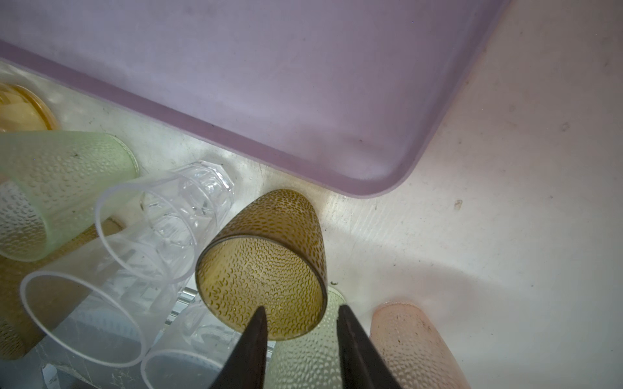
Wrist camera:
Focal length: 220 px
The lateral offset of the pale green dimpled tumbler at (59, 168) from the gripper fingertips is 148 mm left.
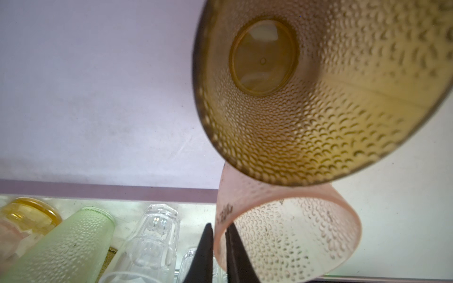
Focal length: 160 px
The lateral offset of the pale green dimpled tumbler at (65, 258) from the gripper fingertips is 145 mm left.
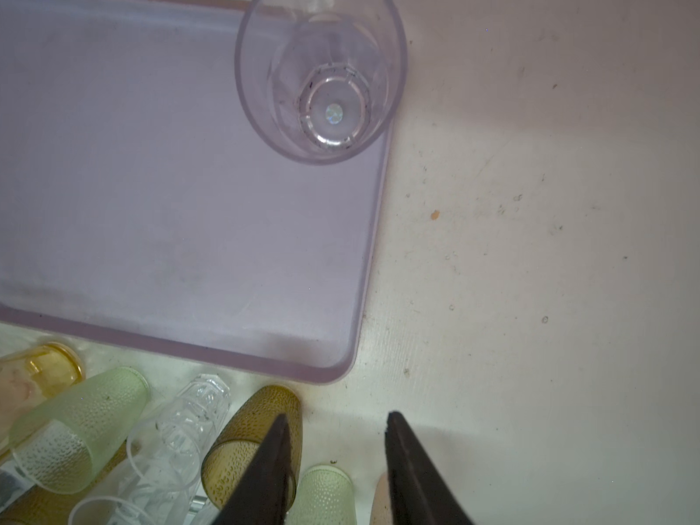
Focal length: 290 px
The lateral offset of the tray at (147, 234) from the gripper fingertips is 174 mm left.
